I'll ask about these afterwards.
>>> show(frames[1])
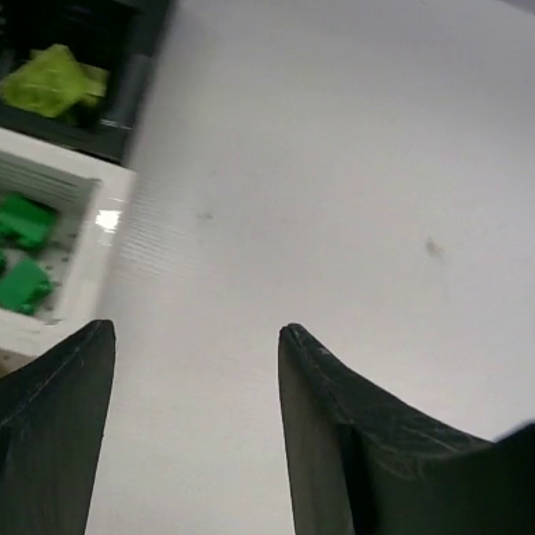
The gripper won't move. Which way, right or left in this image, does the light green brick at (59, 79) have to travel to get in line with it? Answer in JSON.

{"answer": "right"}

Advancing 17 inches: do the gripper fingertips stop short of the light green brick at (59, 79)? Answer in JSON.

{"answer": false}

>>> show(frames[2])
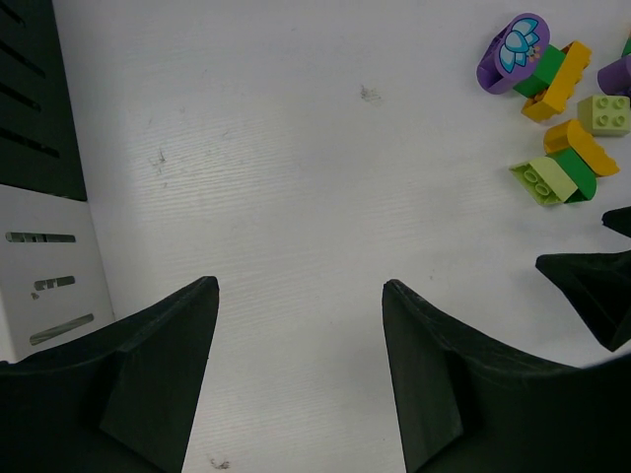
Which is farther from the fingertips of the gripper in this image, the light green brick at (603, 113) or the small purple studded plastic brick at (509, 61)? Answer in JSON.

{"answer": "light green brick"}

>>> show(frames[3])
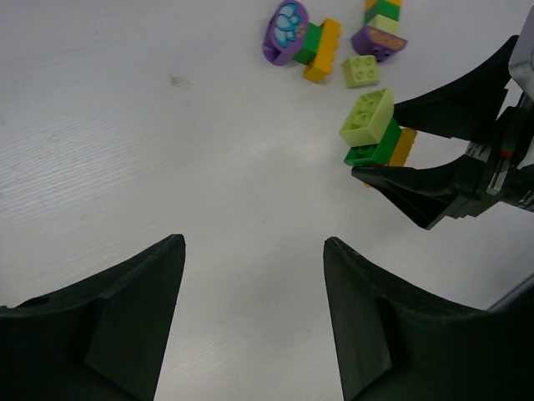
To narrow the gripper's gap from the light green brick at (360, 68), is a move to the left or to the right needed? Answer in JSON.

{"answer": "right"}

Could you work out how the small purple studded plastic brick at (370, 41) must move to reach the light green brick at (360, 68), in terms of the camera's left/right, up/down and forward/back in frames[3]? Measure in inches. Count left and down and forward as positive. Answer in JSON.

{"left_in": 0.4, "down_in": 1.2, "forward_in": 0.2}

